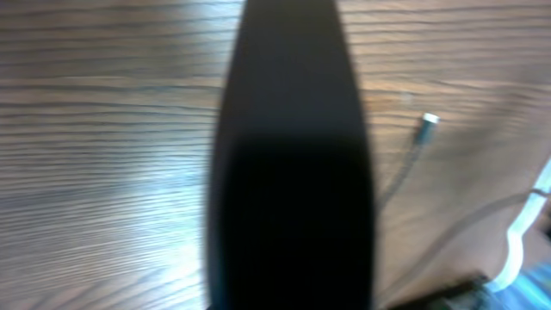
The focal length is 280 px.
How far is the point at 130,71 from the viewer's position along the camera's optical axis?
6.37 inches

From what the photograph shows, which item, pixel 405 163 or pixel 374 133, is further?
pixel 405 163

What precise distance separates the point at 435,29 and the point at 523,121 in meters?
0.219

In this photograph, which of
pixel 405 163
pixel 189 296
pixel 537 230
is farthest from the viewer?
pixel 537 230

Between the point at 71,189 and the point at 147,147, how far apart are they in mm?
56

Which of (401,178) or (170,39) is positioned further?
(401,178)

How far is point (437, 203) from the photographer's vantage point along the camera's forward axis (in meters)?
0.359

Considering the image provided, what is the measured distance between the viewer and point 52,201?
0.592 ft

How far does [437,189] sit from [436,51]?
0.584 ft

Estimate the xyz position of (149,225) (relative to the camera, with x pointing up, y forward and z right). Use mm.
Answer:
(-54, 216, -98)

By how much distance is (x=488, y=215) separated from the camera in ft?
1.420

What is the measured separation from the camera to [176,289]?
60 mm

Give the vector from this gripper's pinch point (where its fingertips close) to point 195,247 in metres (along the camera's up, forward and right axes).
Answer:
(-0.047, 0.149, -0.069)

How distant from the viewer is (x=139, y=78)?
166mm

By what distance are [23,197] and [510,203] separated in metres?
0.598

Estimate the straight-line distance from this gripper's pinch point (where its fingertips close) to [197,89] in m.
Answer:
0.126

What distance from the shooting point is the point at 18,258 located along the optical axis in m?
0.191

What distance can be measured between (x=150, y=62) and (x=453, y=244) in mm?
484

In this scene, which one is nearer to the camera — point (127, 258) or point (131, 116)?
point (131, 116)

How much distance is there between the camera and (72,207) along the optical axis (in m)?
0.188

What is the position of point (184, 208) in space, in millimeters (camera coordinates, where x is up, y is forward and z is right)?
(-42, 221, -73)

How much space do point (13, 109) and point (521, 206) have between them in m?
0.646

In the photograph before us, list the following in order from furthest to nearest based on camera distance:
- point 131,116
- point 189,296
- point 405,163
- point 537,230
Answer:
point 537,230
point 405,163
point 131,116
point 189,296

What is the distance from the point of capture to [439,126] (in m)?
0.287

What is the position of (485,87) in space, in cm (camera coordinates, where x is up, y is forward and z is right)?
(7.0, 28.5, 21.6)

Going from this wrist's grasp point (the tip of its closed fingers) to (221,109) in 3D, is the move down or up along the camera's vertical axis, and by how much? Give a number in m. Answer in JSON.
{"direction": "up", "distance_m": 0.066}

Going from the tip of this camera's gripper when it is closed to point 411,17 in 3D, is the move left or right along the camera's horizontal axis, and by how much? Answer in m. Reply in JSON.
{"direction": "right", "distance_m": 0.106}
